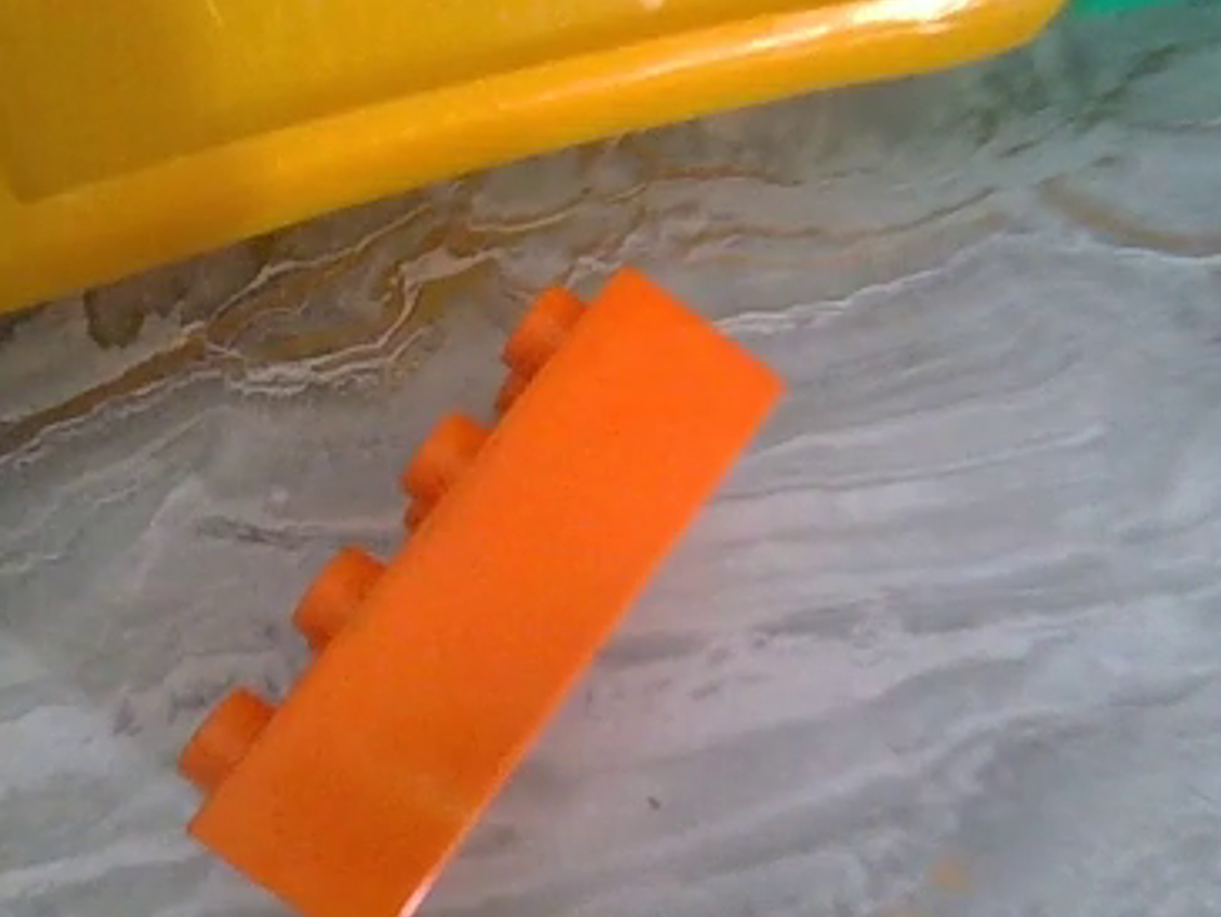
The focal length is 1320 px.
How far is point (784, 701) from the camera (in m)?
0.151
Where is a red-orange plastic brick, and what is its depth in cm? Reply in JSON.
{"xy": [346, 791], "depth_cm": 11.0}
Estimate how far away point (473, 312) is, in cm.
15.0
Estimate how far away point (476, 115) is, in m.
0.119
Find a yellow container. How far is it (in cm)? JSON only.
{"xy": [78, 92], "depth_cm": 10.4}
